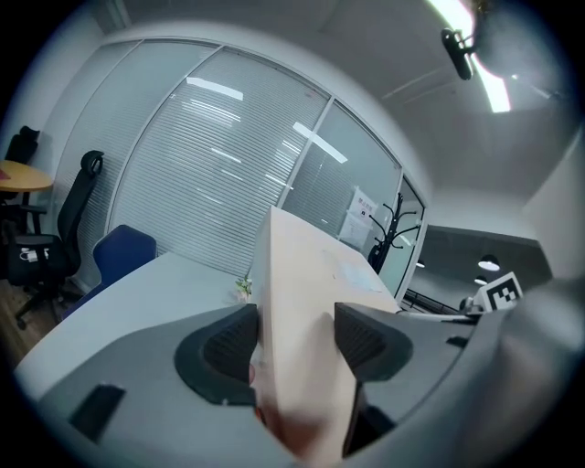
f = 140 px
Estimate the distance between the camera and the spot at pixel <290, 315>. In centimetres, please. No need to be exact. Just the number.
9
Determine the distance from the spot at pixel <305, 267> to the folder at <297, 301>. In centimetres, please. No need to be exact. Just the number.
3
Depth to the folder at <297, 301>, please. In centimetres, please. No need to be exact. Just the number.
10
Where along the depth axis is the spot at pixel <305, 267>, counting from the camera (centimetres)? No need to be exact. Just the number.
12
